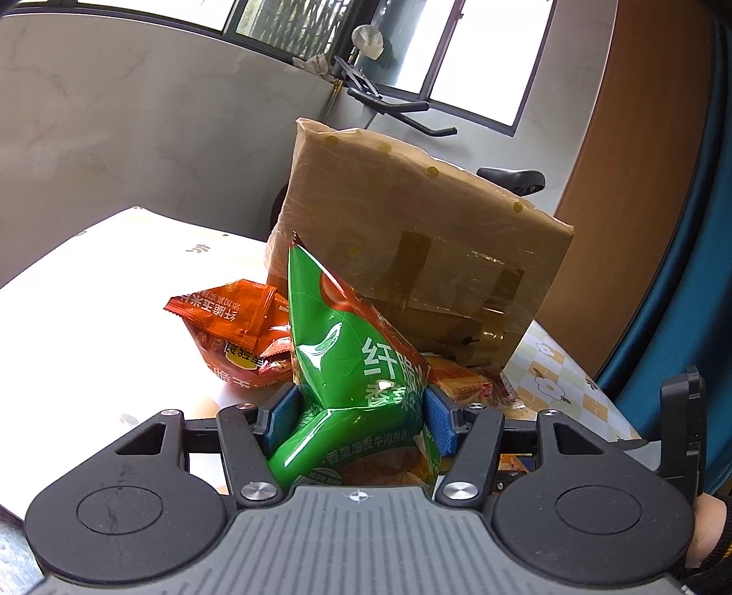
(1) Which is further off, the spot at (339, 256) or the shiny green snack bag at (348, 366)?
Solution: The spot at (339, 256).
(2) From where this photo was taken, how far away is the box at (412, 238)? No need to be exact.
Solution: ~0.27 m.
(3) What's the depth to the spot at (616, 256)? No need to be exact.
Solution: ~0.63 m.
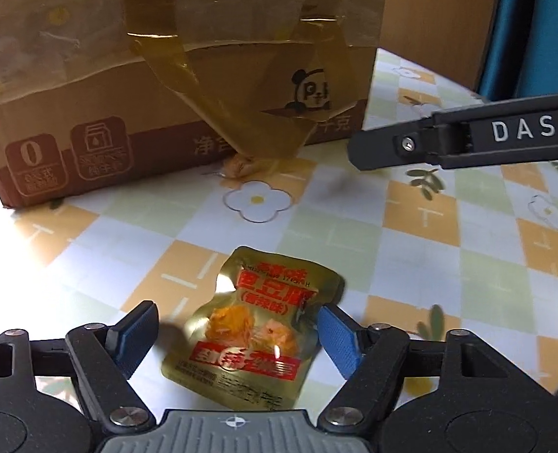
(4) Which is further off, the gold snack packet at (251, 326) or the checked tablecloth at (413, 234)?
Solution: The checked tablecloth.
(5) From where this photo was taken, how far away is the taped cardboard box at (156, 39)? No need to be exact.
Solution: ~0.17 m.
(6) What's the depth to the spot at (257, 23)? No need to be exact.
Solution: ~0.20 m.
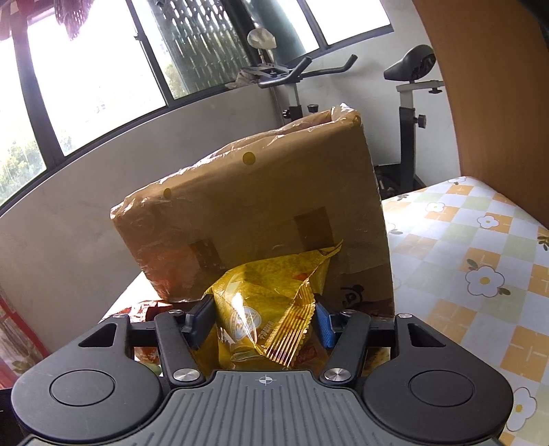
(7) Which is further off, the spot at (164, 349) or the yellow foil snack bag at (268, 312)?
Solution: The yellow foil snack bag at (268, 312).
(8) From where this photo was taken, how far away is the plastic-wrapped brown cardboard box at (261, 209)? No need to be exact.
Solution: ~0.22 m.
(9) What's the depth to the spot at (163, 122)? No need to be exact.
Solution: ~1.16 m.
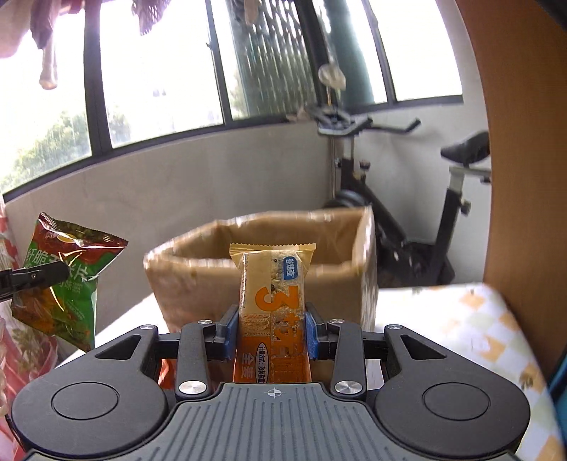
(10) Which is further off, the spot at (328, 110) or the brown cardboard box at (195, 289)?
Solution: The spot at (328, 110).
(11) From where this photo was taken, how far away is the exercise bike at (447, 227)? No need to be exact.
Solution: ~0.85 m.
(12) What's the depth to the orange cereal bar at (273, 305)? No need to be exact.
Solution: ~0.12 m.
